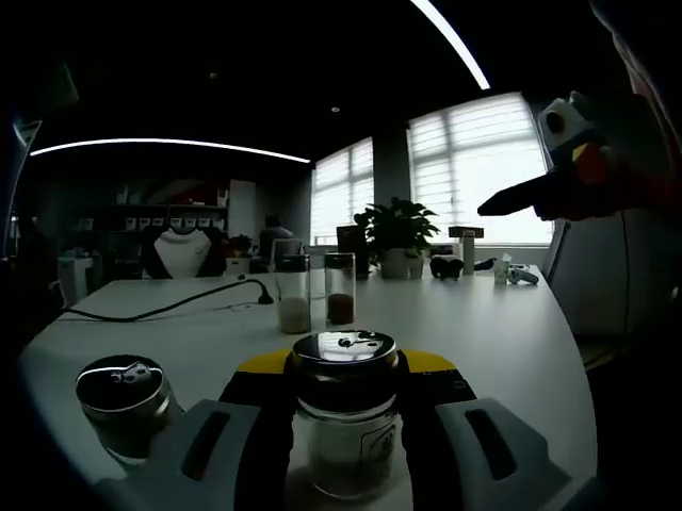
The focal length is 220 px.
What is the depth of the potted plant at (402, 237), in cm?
101.3
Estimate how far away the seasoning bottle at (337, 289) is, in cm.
37.9
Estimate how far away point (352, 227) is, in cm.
114.8
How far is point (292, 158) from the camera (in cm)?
378.1
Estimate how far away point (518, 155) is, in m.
1.673
